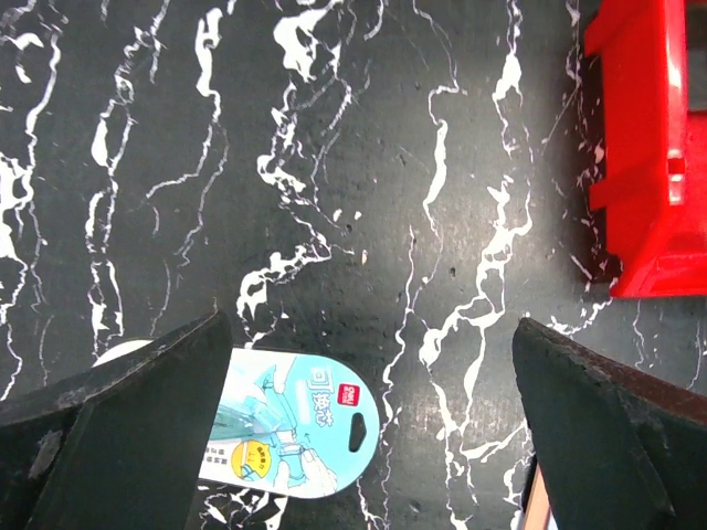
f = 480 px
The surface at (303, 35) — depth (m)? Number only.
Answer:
0.28
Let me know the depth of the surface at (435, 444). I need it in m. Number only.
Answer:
0.27
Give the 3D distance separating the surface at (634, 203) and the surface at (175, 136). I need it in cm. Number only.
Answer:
25
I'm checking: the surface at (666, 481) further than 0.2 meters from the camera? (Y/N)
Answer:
N
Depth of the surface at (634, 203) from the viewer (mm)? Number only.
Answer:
216
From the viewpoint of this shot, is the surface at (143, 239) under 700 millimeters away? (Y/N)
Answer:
Y
